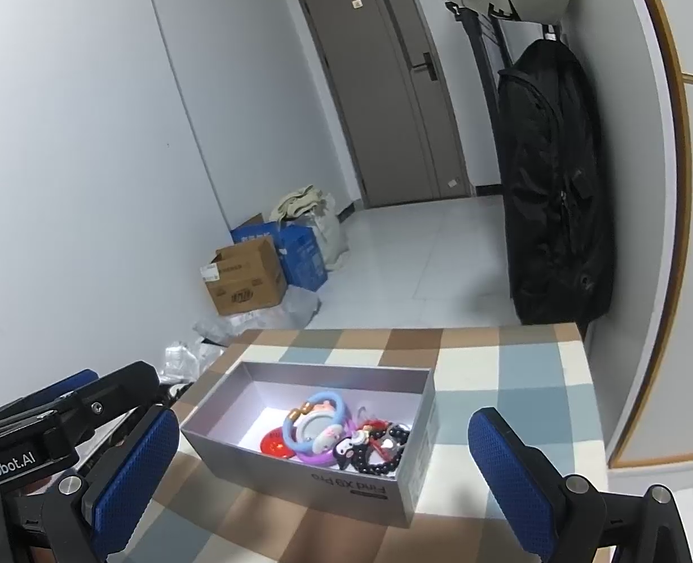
Query: what depth is the spot at (215,249) at
In cm, please. Format: JSON
Result: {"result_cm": 138.1}
Query: Which one is more distant from the lens: the spot at (200,54) or the spot at (588,396)? Format: JSON
Result: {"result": "spot at (200,54)"}
Query: Distance from camera to the spot at (279,526): does it exceed 10 cm? Format: JSON
Result: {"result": true}
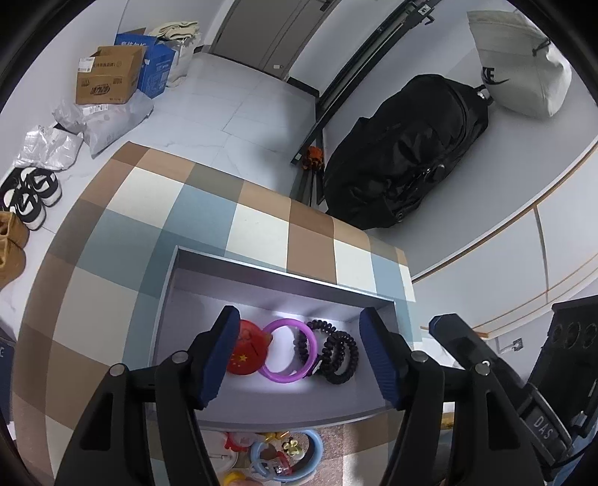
Query: what depth is the spot at (136,229) at
In cm, please. Format: JSON
Result: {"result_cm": 16.5}
Query: Which one is more distant from the lens: the spot at (250,100) or the spot at (318,166)? Format: JSON
Result: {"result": "spot at (250,100)"}
Query: Distance from camera to the spot at (328,128): does it exceed 90 cm? Format: JSON
Result: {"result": true}
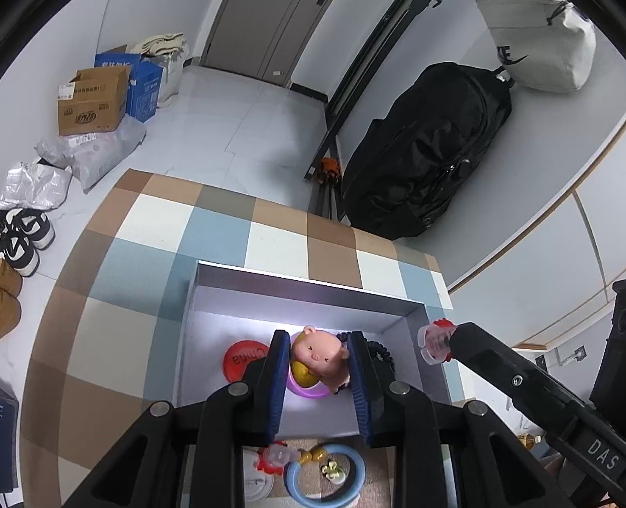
Query: what depth is the spot at (450,304) at
In cm, please. Format: JSON
Result: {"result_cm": 32.3}
Query: Which one is more distant from the lens: the spot at (237,342) or the spot at (375,160)? Format: JSON
Result: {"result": "spot at (375,160)"}
Query: Distance from camera to the spot at (258,133): does it exceed 200 cm? Format: JSON
Result: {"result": false}
